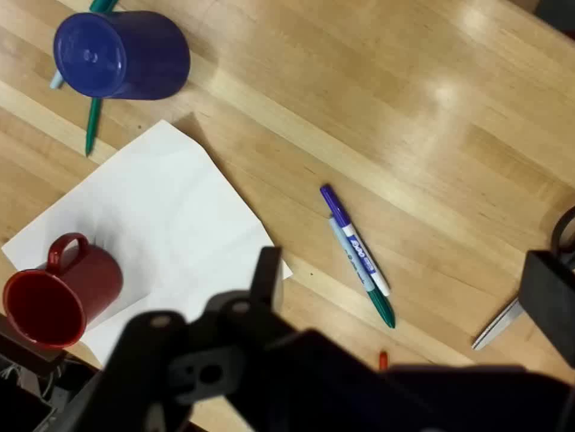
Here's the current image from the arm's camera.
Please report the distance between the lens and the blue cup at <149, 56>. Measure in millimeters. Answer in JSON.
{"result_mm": 361}

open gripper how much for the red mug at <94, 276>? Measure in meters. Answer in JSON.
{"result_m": 0.074}

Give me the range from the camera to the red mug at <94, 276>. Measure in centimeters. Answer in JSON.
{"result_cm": 47.1}

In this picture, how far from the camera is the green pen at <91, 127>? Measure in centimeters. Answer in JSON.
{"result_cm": 45.2}

